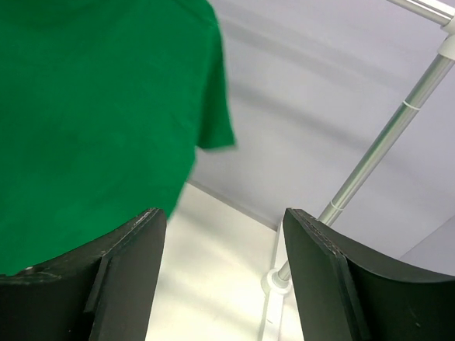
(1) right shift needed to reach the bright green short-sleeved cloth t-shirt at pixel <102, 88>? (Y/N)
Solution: N.
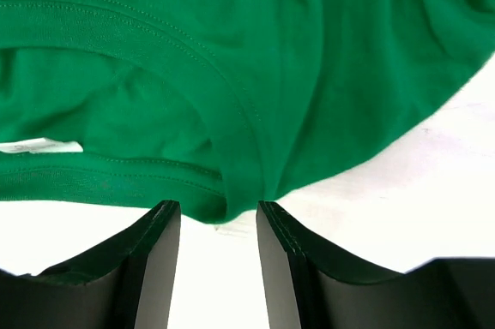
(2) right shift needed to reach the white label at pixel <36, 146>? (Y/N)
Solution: N.
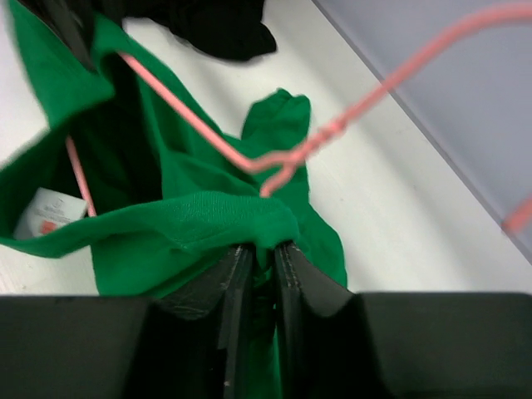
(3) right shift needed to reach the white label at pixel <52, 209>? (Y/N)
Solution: N.
